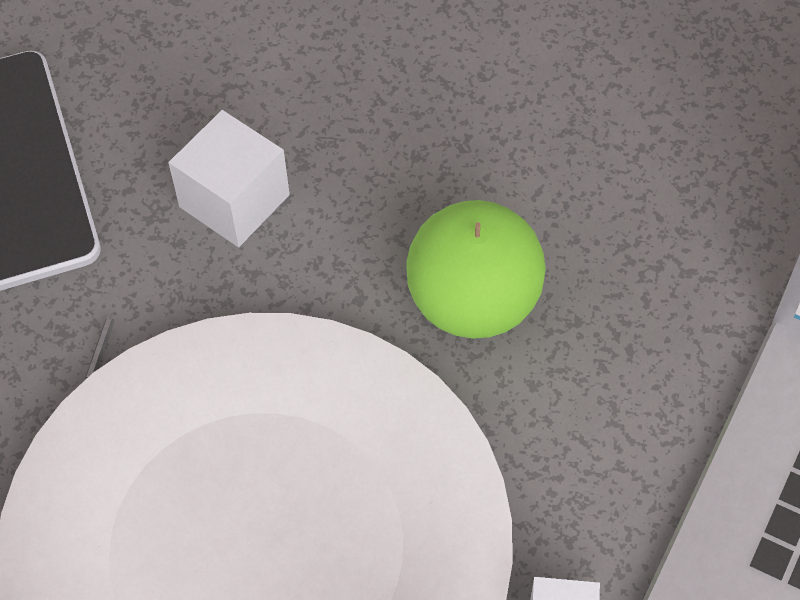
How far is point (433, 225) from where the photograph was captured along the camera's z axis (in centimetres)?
79.8

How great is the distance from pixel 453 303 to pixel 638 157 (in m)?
0.166

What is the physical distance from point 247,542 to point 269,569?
1.8 centimetres

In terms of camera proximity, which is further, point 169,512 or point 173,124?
point 173,124

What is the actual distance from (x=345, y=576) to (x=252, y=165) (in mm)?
220

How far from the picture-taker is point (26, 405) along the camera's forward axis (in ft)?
2.674

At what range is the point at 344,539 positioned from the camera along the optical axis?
2.534 feet

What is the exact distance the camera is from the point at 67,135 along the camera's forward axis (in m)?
0.890

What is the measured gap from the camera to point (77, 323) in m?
0.838

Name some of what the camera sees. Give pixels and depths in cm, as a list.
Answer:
- cube [230,178]: 83.1 cm

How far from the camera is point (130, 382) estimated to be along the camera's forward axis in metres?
0.806

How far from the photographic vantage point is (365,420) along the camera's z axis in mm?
799

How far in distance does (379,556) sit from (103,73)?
1.102ft

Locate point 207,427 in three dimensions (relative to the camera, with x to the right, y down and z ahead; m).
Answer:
(-0.097, 0.064, 0.803)

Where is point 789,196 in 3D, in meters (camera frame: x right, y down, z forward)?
(0.212, -0.056, 0.871)

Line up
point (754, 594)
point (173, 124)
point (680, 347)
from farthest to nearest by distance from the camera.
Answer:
point (173, 124)
point (680, 347)
point (754, 594)

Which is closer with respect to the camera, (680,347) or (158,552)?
(158,552)

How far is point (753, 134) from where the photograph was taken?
89.2 cm
